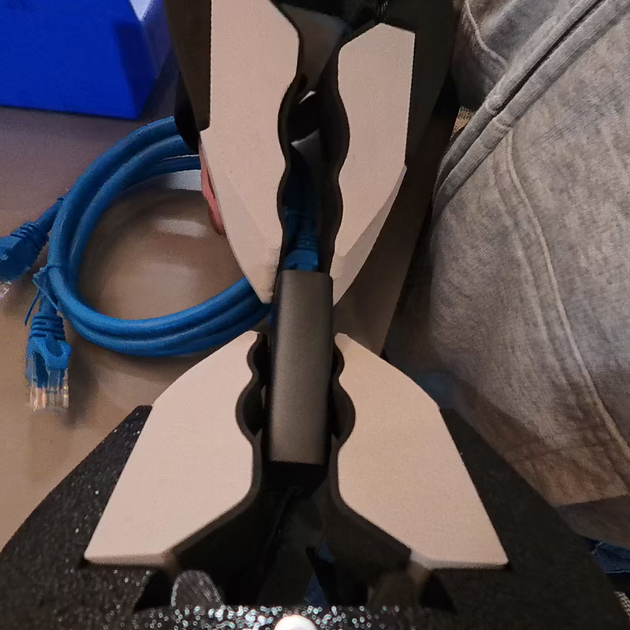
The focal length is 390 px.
Depth of the surface at column 268, row 426 from the viewer?

About 96 mm.

Please tell me the depth of the surface at column 629, row 157 as seen from the camera.

About 113 mm.

Estimate the camera's range to the surface at column 81, row 285.

About 174 mm.

Does the surface at column 426, row 332 lie beyond 400 mm of the camera? Return a boolean.

False

Work out how far the surface at column 456, row 326 is from the camera's viewpoint.

About 177 mm.

Is the surface at column 475, row 5 more than 120 mm from where the picture was taken? Return a boolean.

True

Depth to the surface at column 191, row 3, please.

About 124 mm.

